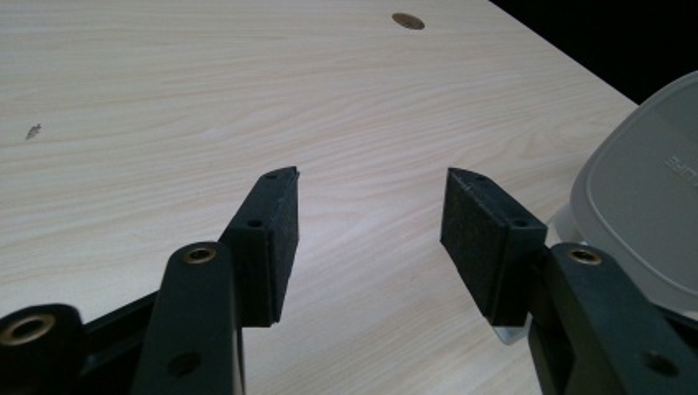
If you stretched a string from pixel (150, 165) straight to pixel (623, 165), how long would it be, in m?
around 0.274 meters
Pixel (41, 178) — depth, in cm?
around 22.5 centimeters
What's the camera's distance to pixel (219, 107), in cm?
around 30.6 centimeters
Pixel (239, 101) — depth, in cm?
around 31.7 centimeters
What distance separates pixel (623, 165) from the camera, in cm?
around 14.6 centimeters
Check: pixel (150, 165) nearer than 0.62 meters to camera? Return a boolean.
true
